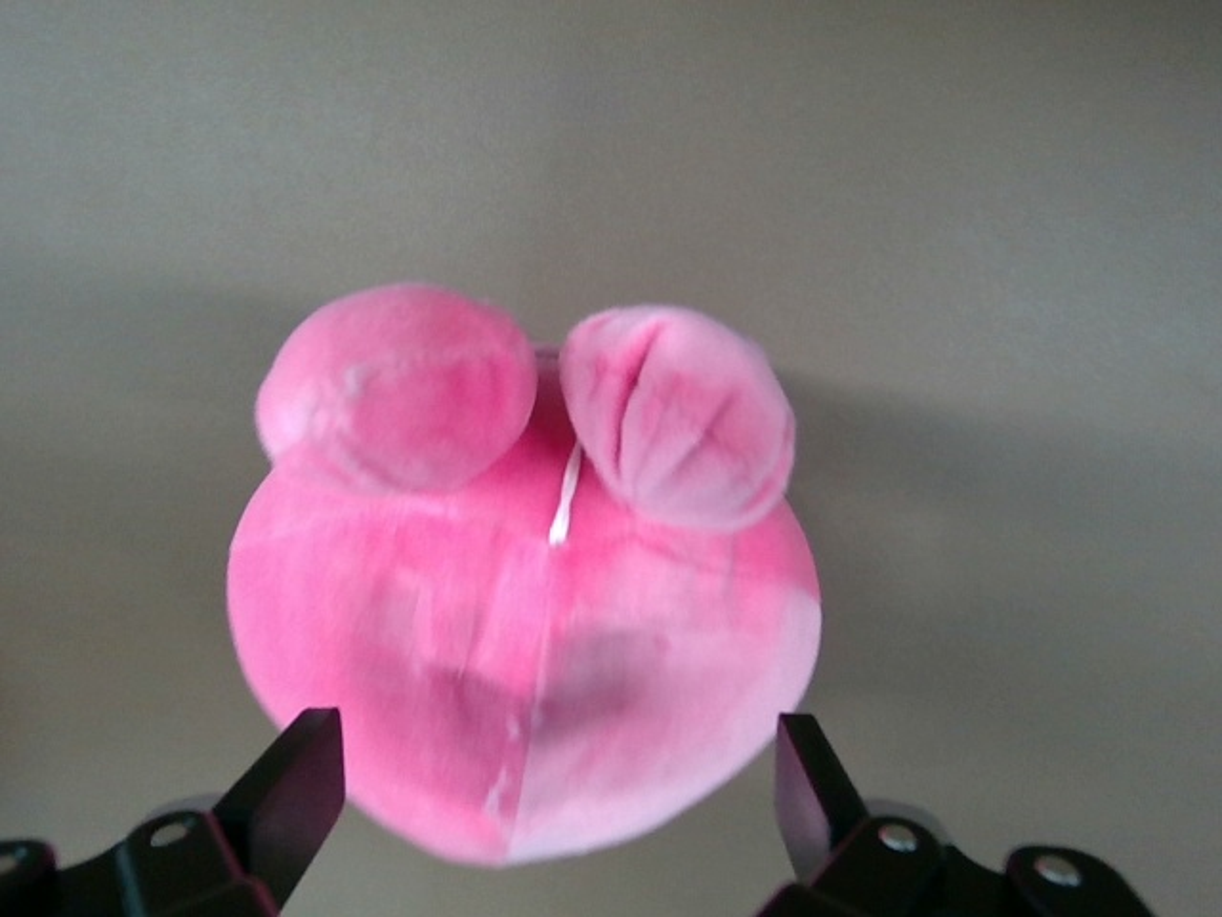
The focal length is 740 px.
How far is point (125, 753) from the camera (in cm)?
33.6
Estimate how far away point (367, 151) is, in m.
0.27
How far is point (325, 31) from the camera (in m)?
0.26
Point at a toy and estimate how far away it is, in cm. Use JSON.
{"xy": [516, 553], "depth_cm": 16.7}
